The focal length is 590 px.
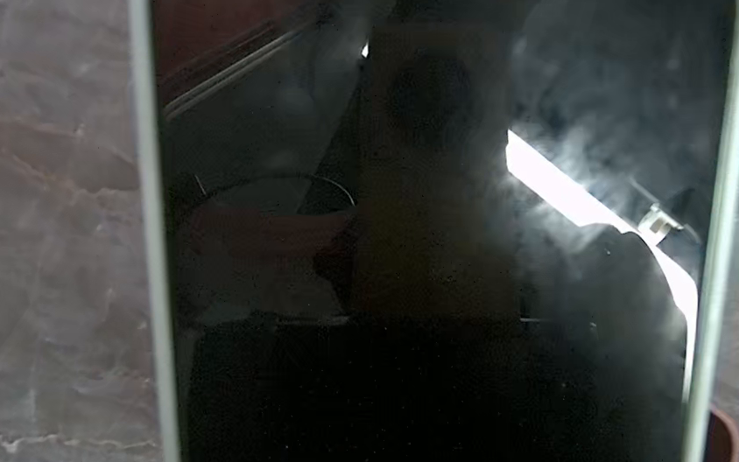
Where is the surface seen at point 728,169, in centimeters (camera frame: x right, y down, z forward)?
(4.5, -0.7, 7.0)

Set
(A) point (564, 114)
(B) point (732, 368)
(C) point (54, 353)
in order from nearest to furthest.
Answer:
1. (A) point (564, 114)
2. (C) point (54, 353)
3. (B) point (732, 368)

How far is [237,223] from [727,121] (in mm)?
62

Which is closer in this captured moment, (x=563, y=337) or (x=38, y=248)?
(x=563, y=337)

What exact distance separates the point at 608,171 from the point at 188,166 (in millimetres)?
53

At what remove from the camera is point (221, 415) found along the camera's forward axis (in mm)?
81

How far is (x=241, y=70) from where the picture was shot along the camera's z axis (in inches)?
2.90

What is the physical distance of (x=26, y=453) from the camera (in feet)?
0.615

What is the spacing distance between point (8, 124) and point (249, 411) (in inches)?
6.72

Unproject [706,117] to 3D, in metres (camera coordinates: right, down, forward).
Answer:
(0.041, -0.013, 0.069)

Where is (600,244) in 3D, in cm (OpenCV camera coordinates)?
(3.0, 0.2, 7.3)

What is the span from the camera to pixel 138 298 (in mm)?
207

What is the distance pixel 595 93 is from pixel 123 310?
0.178 metres

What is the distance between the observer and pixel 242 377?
0.080 meters

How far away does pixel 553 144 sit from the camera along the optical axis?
0.071 m

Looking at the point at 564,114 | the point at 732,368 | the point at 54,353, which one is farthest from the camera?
the point at 732,368

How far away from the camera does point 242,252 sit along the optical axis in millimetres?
78

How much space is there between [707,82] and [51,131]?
204 mm

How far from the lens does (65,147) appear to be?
21.0cm

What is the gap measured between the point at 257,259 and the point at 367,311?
15mm

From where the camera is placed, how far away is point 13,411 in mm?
189

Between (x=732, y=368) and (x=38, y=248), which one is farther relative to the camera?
(x=732, y=368)

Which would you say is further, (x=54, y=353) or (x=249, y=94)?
(x=54, y=353)
